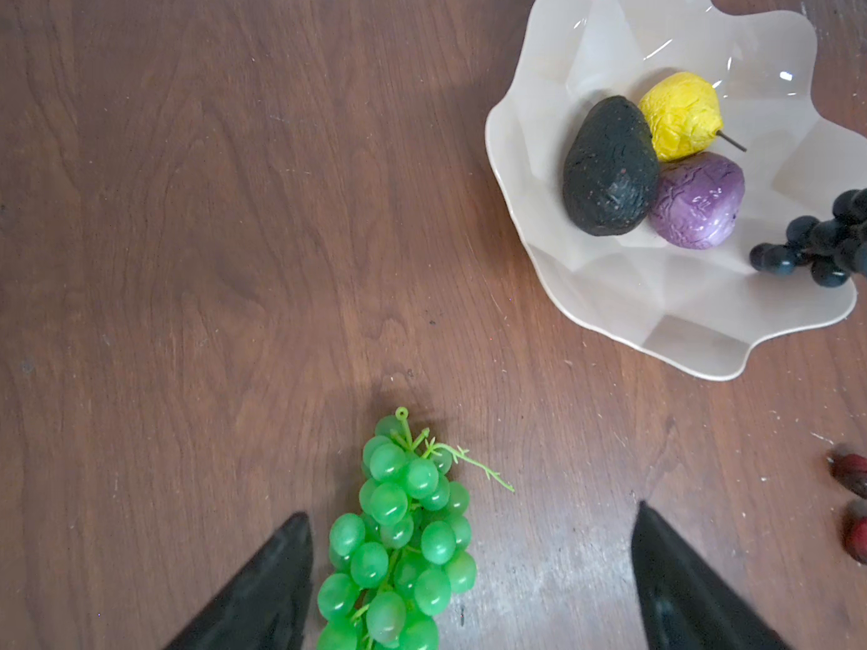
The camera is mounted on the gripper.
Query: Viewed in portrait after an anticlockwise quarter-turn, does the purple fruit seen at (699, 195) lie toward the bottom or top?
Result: Top
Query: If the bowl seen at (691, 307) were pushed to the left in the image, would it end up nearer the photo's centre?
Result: Yes
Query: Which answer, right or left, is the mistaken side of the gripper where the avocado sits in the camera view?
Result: Left
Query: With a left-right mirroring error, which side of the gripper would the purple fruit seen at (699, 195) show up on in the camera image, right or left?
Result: Left
